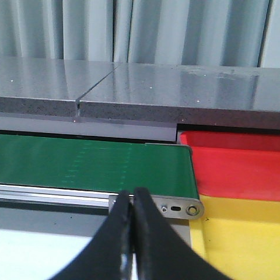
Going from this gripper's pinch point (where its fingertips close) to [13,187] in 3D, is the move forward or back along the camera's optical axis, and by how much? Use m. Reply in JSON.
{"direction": "forward", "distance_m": 0.240}

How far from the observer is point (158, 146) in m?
0.477

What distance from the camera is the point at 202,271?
0.207 ft

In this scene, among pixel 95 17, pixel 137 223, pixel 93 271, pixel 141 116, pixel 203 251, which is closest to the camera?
pixel 93 271

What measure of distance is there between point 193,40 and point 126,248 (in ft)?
4.094

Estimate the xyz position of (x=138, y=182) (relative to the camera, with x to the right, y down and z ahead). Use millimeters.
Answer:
(-2, 55, 376)

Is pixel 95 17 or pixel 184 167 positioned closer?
pixel 184 167

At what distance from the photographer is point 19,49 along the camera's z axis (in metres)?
1.280

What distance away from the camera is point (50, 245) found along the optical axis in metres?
0.363

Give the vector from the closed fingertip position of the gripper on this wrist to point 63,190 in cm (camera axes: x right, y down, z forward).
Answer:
(-9.3, 3.4, 23.6)

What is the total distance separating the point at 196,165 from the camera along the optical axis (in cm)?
56.3

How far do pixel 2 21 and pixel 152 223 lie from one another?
140.2 centimetres

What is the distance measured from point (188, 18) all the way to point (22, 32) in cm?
70.4

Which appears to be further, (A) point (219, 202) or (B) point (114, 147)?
(B) point (114, 147)

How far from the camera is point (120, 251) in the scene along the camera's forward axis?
7.2cm

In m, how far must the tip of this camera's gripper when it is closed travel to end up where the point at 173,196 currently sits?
0.237

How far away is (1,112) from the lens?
2.127 ft

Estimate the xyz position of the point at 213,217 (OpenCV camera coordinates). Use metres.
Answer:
(0.104, 0.110, 0.419)

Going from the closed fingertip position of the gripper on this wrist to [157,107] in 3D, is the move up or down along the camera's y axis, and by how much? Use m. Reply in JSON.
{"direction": "up", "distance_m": 0.099}

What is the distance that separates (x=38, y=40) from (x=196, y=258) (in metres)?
1.357

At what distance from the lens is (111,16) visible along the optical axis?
3.825 feet

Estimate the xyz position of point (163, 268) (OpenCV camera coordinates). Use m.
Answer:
(0.005, 0.028, 0.064)

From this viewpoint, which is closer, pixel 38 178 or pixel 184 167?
pixel 38 178

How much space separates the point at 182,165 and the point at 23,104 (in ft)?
1.325

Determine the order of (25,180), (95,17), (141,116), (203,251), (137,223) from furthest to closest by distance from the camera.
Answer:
1. (95,17)
2. (141,116)
3. (25,180)
4. (203,251)
5. (137,223)

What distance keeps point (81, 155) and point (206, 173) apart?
0.769 feet

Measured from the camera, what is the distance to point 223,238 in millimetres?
381
